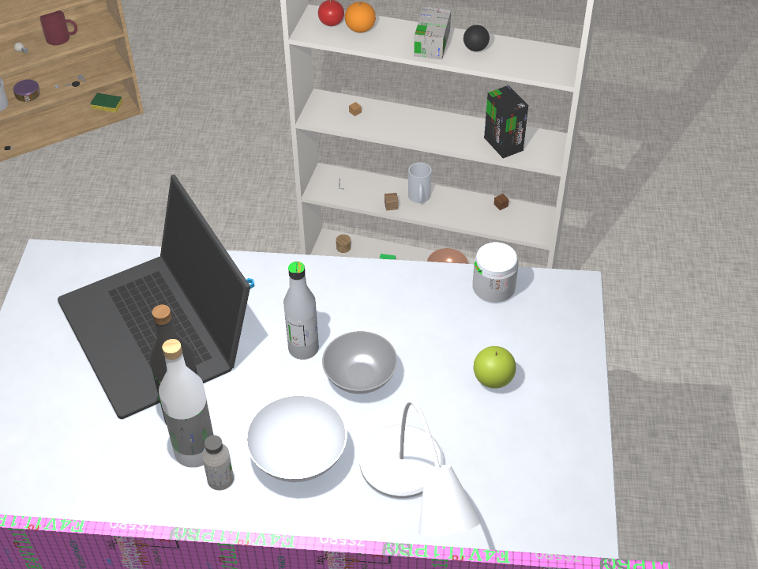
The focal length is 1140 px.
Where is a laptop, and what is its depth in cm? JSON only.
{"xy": [174, 282], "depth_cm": 233.9}
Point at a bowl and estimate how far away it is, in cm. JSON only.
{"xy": [296, 438], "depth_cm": 209.2}
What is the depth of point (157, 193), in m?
3.840
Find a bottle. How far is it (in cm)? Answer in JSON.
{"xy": [184, 407], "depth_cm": 192.1}
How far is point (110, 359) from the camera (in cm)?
220.6
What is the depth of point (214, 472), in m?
1.982
